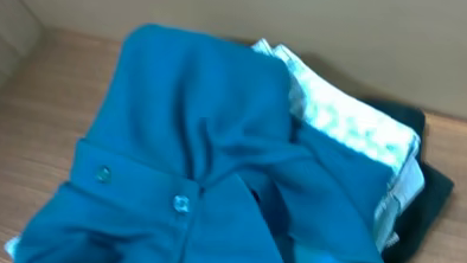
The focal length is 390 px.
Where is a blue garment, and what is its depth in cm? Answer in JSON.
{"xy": [193, 90], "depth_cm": 28.3}
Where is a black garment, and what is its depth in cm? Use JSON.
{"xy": [420, 215], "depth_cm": 31.5}
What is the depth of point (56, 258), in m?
0.230
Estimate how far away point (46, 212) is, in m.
0.276
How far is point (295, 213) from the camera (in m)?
0.258
